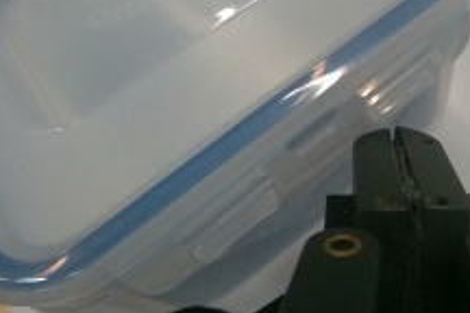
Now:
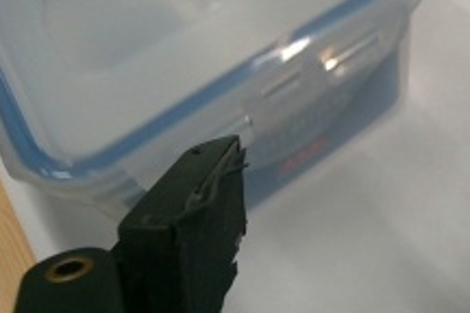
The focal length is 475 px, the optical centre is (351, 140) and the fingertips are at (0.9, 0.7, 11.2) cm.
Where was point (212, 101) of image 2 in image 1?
[225, 159]
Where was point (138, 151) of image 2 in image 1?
[127, 239]
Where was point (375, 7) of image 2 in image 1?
[429, 18]
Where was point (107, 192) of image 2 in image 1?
[90, 295]
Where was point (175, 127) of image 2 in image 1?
[176, 200]
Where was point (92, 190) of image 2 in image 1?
[67, 297]
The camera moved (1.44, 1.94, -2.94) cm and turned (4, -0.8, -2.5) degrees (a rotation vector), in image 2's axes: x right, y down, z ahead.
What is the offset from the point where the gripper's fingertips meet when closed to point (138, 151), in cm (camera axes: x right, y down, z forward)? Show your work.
Same point in image 1: (127, 239)
Lens distortion: small
With the camera's turn undone = (127, 239) rotated by (-4, 0.8, 2.5) degrees = (127, 263)
Shift in y = 263 − 151 = 112 px
Pixels from centre = 263 − 140 = 123 px
Depth = (focal length × move down − pixels from centre × move ahead) / shift = (475 × 1.94 − 123 × (-2.94)) / 112 = (921.5 − (-361.62)) / 112 = 1283.12 / 112 = 11.5 cm
Right of the camera = (x − centre x) × depth / focal length = (138 − 351) × 11.5 / 475 = -5.2 cm
Down from the camera = (y − centre y) × depth / focal length = (151 − 140) × 11.5 / 475 = 0.3 cm
From the fingertips = (right, down, depth) − fingertips = (-5.2, 0.3, 11.5) − (0.9, 0.7, 11.2) = (-6.1, -0.4, 0.3) cm
Between the fingers? no
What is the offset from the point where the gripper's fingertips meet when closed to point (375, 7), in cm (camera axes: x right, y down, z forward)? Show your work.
Same point in image 1: (429, 18)
Lens distortion: small
With the camera's turn undone = (429, 18) rotated by (-4, 0.8, 2.5) degrees = (439, 56)
Shift in x = 439 − 375 = 64 px
Pixels from centre = 439 − 351 = 88 px
Depth = (focal length × move right − pixels from centre × move ahead) / shift = (475 × 1.44 − 88 × (-2.94)) / 64 = (684 − (-258.72)) / 64 = 942.72 / 64 = 14.7 cm
Right of the camera = (x − centre x) × depth / focal length = (375 − 351) × 14.7 / 475 = 0.7 cm
Down from the camera = (y − centre y) × depth / focal length = (7 − 140) × 14.7 / 475 = -4.1 cm
From the fingertips = (right, down, depth) − fingertips = (0.7, -4.1, 14.7) − (0.9, 0.7, 11.2) = (-0.2, -4.8, 3.5) cm
Between the fingers? no
